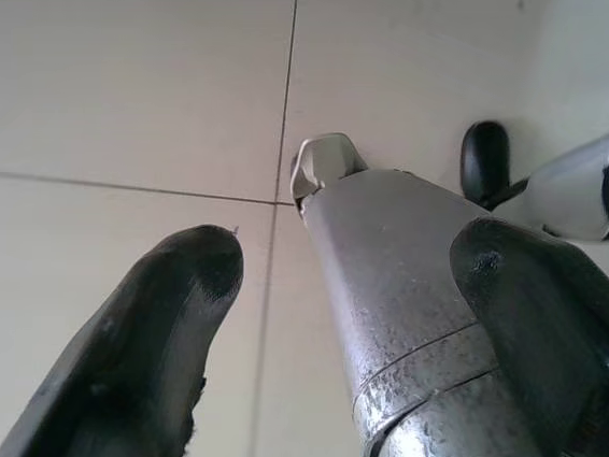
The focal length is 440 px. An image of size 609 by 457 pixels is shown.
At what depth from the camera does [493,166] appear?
63.4 cm

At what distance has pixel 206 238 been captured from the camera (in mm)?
91

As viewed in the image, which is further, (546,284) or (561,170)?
(561,170)

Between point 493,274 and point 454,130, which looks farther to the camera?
point 454,130

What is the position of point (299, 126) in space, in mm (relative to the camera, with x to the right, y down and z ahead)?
(-7, -148, 631)

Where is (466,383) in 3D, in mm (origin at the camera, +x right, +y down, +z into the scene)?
(34, 32, 91)

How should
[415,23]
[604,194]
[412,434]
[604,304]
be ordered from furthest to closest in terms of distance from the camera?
[415,23]
[604,194]
[412,434]
[604,304]

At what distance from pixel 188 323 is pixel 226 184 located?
0.586 meters

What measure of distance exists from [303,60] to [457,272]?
1.863 feet

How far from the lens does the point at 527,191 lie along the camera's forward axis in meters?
0.451

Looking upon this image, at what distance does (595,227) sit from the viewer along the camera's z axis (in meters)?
0.354

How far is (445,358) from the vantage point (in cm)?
9.7

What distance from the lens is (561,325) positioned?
6.5 centimetres

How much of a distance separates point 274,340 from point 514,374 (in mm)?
642

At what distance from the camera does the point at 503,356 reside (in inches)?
3.19

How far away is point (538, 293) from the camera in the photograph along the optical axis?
71 millimetres

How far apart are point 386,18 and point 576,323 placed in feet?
2.046
